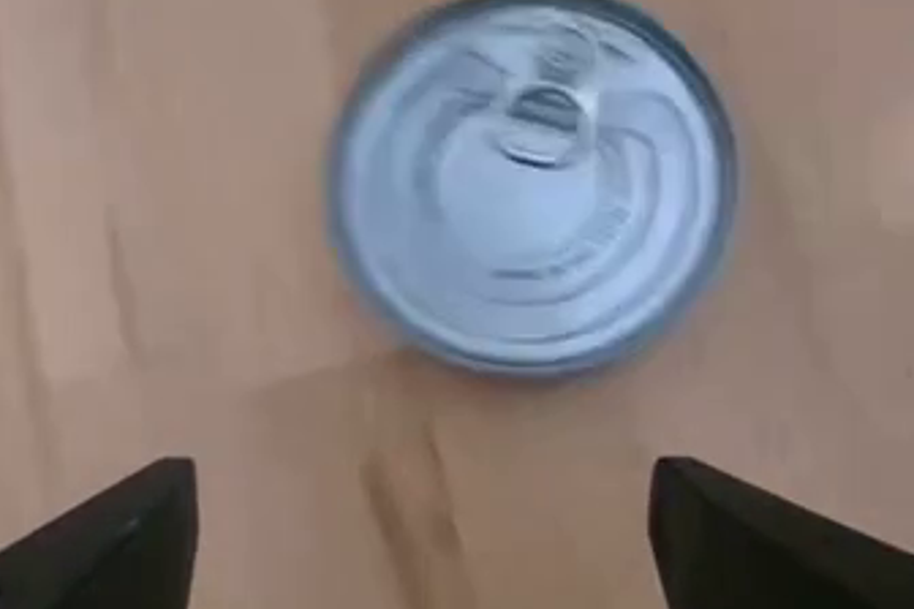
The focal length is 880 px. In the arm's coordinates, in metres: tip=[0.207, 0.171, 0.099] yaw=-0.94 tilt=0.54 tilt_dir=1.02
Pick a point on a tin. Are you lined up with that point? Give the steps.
Tin: at (529, 180)
Going straight down, the gripper lands at: (492, 484)
Gap right in the image ≈ 0.011 m
Gap up in the image ≈ 0.065 m
Image right, in the arm's axes = (cos(yaw), sin(yaw)) = (cos(-0.94), sin(-0.94)) = (0.590, -0.808)
Image up, in the arm's axes = (-sin(yaw), cos(yaw)) = (0.808, 0.590)
Move = gap right * image right + gap up * image up = 0.011 * (0.590, -0.808) + 0.065 * (0.808, 0.590) = (0.059, 0.029) m
Goal = tip + move = (0.207, 0.171) + (0.059, 0.029) = (0.266, 0.200) m
Length of the move = sqrt(0.059^2 + 0.029^2) = 0.066 m
Lined up (within 0.02 m)? 0.066 >= 0.02, so no
